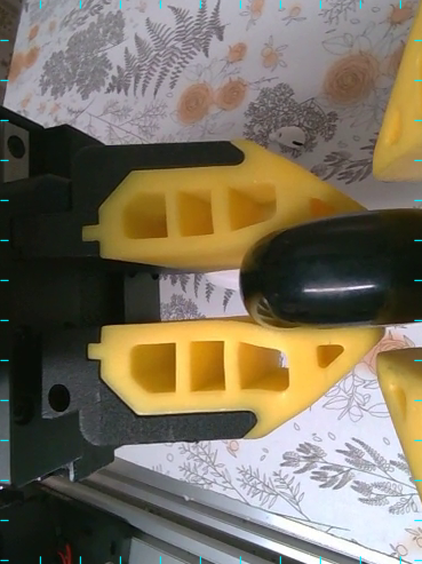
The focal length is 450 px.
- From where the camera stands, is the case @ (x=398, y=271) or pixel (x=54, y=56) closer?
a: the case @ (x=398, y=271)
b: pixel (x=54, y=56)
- a: the case @ (x=398, y=271)
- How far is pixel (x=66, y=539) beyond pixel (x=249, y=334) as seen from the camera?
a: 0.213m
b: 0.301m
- b: 0.301m
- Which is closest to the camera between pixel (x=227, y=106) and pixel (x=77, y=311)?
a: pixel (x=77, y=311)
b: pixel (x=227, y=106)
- a: pixel (x=77, y=311)
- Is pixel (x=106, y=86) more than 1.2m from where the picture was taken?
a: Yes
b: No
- b: No
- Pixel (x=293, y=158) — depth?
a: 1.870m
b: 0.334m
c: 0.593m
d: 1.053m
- b: 0.334m
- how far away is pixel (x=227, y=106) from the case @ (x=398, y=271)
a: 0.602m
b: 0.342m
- b: 0.342m
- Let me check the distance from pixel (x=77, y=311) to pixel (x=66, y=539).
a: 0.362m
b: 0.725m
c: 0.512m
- a: 0.362m
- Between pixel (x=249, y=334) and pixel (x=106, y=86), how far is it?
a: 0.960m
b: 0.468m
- b: 0.468m
